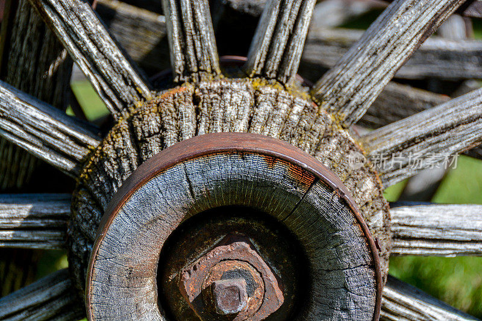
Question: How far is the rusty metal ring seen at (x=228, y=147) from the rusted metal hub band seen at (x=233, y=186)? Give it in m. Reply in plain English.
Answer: ~0.026 meters

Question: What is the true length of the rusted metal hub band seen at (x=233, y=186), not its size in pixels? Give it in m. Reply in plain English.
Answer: 0.164 meters or so.

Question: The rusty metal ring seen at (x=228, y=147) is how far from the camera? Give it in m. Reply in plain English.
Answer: 0.365 meters from the camera.

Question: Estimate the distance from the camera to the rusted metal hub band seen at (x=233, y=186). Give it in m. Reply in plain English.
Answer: I'd estimate 0.376 meters.

